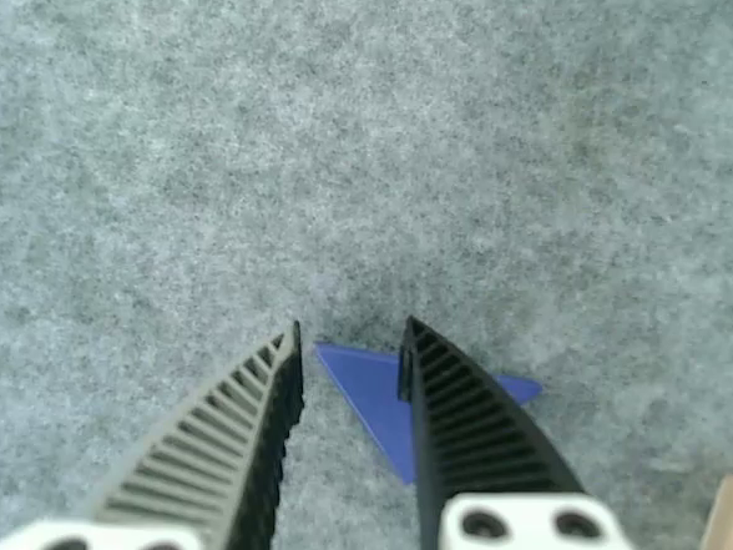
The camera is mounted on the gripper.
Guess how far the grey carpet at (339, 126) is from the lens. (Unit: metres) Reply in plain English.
The z-distance from the camera to the grey carpet at (339, 126) is 0.162 m.
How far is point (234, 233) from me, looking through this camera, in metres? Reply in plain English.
From the lens, point (234, 233) is about 0.158 m away.
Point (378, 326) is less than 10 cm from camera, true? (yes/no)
No.
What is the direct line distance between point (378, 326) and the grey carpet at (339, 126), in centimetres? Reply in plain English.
The grey carpet at (339, 126) lies at a distance from point (378, 326) of about 5.8 cm.
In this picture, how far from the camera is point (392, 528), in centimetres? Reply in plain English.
Relative to the camera, point (392, 528) sits at a depth of 16.1 cm.
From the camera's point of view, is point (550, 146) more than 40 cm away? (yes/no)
No.
